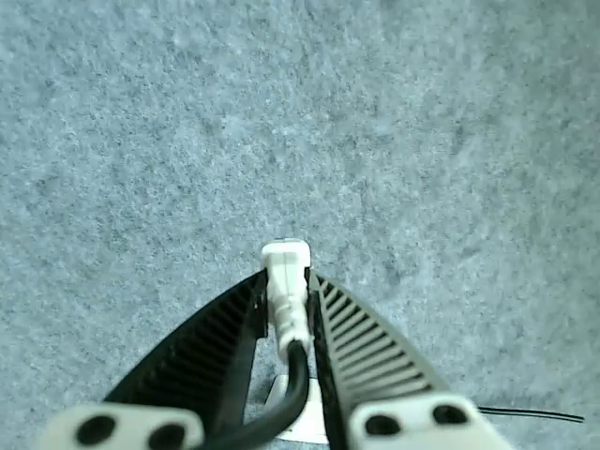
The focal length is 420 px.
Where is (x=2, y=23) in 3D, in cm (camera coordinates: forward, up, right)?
(15.1, 7.3, -10.6)

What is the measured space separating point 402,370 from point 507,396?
0.23m

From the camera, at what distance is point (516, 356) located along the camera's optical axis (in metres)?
0.26

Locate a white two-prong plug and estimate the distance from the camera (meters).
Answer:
[286, 272], 0.133 meters

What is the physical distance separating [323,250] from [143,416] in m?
0.14

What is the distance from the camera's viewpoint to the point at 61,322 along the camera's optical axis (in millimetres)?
206

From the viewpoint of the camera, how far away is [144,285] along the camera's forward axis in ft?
0.67

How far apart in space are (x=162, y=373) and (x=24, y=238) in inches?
5.36

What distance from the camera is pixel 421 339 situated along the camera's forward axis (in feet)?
0.80

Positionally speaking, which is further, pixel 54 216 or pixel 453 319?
pixel 453 319

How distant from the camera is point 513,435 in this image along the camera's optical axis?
28.6cm

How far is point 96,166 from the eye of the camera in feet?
0.59

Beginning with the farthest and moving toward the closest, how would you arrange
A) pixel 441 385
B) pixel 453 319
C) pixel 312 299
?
pixel 453 319 → pixel 312 299 → pixel 441 385

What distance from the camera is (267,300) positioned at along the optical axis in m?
0.13

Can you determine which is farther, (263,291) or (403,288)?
(403,288)

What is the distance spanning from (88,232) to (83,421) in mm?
134

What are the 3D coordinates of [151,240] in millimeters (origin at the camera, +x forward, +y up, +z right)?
(195, -6, -68)

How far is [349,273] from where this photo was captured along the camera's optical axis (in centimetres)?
21.9
